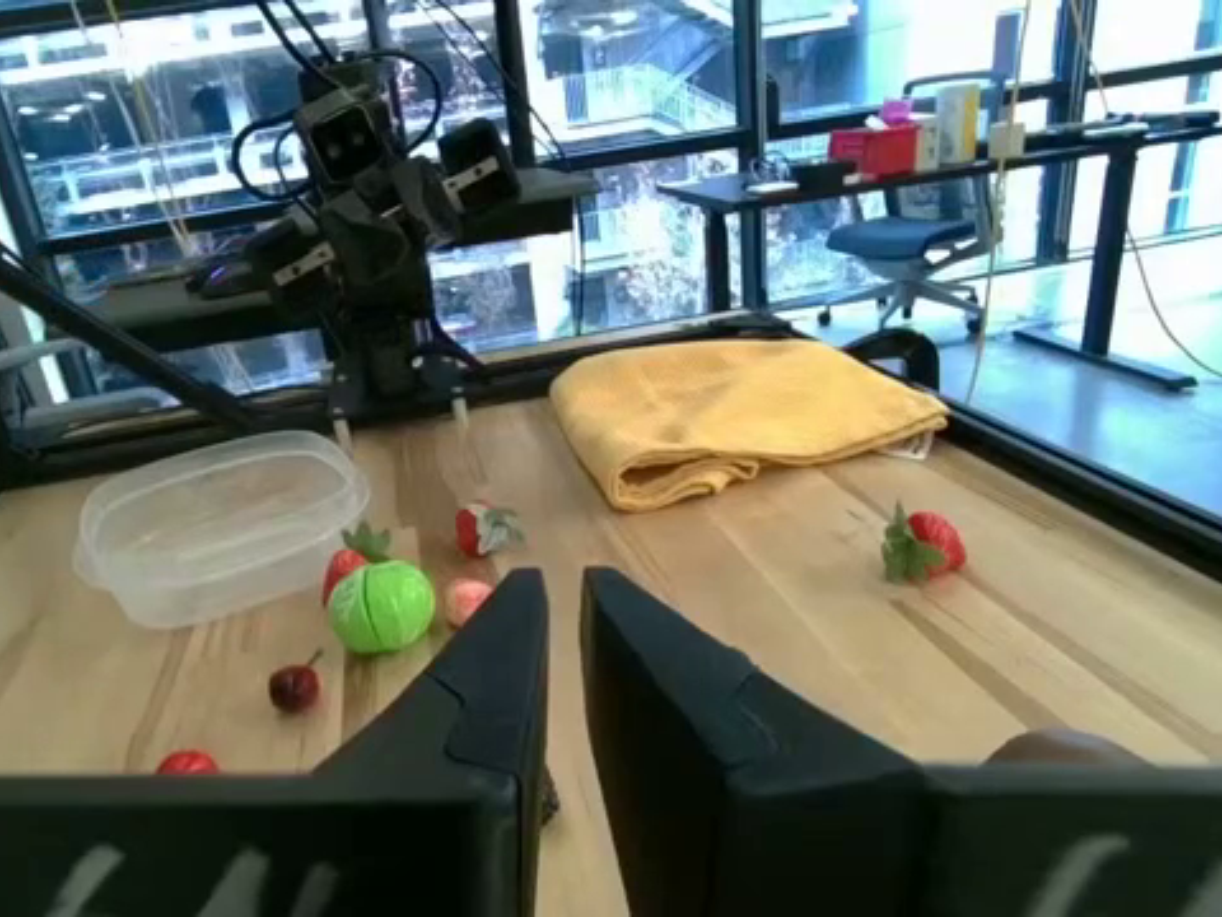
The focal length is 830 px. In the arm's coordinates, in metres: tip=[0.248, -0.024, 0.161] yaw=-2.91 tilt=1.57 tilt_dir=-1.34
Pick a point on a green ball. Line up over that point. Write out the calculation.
Green ball: pixel (383, 599)
Going straight down, the gripper lands: below the image
Offset right in the image ≈ -0.081 m
Offset up in the image ≈ 0.257 m
Image right, in the arm's axes = (cos(yaw), sin(yaw)) = (cos(-2.91), sin(-2.91)) = (-0.973, -0.230)
Image up, in the arm's axes = (-sin(yaw), cos(yaw)) = (0.230, -0.973)
Move = offset right * image right + offset up * image up = -0.081 * (-0.973, -0.230) + 0.257 * (0.230, -0.973) = (0.138, -0.231) m
Target = tip + move = (0.248, -0.024) + (0.138, -0.231) = (0.386, -0.255) m
Distance to move = sqrt(0.138^2 + (-0.231)^2) = 0.269 m
Lined up to begin with (within 0.02 m)? 0.269 >= 0.02, so no
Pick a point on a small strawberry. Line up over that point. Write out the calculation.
Small strawberry: pixel (925, 551)
Going straight down, the gripper lands: below the image
Offset right in the image ≈ 0.185 m
Offset up in the image ≈ 0.268 m
Image right, in the arm's axes = (cos(yaw), sin(yaw)) = (cos(-2.91), sin(-2.91)) = (-0.973, -0.230)
Image up, in the arm's axes = (-sin(yaw), cos(yaw)) = (0.230, -0.973)
Move = offset right * image right + offset up * image up = 0.185 * (-0.973, -0.230) + 0.268 * (0.230, -0.973) = (-0.118, -0.303) m
Target = tip + move = (0.248, -0.024) + (-0.118, -0.303) = (0.130, -0.327) m
Distance to move = sqrt((-0.118)^2 + (-0.303)^2) = 0.325 m
Lined up to begin with (within 0.02 m)? 0.325 >= 0.02, so no
